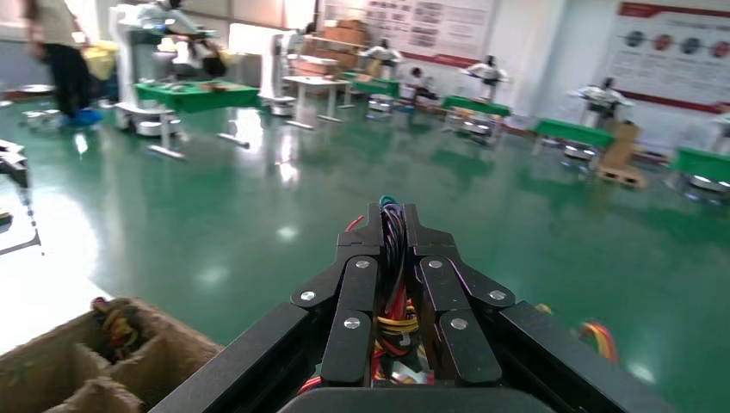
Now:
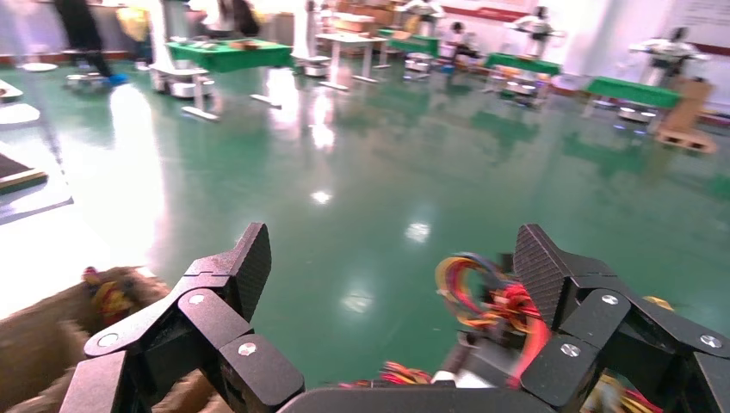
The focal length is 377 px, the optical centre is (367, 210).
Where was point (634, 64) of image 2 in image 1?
[574, 107]
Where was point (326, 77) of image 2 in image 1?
[292, 117]
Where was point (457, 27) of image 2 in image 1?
[416, 71]
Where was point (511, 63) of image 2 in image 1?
[466, 105]
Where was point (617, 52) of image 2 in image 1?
[559, 97]
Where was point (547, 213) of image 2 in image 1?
[502, 244]
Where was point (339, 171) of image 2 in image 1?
[304, 207]
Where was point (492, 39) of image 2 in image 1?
[449, 82]
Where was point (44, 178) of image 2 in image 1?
[8, 219]
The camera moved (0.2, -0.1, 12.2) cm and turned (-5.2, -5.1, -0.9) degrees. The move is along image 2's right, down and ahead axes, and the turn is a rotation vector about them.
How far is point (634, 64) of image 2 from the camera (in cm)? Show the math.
In image 1: (574, 107)
Lens distortion: small
Without the rotation = (574, 107) rotated by (5.2, 5.1, 0.9) degrees = (629, 66)
Parallax in x = 629 - 634 = -5 px, too small to triangulate
Depth ≈ 575.1 cm
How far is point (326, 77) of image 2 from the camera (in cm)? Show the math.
In image 1: (292, 117)
Lens distortion: small
Without the rotation = (292, 117) rotated by (5.2, 5.1, 0.9) degrees = (327, 80)
Parallax in y = 80 - 77 = 3 px, too small to triangulate
Depth ≈ 581.2 cm
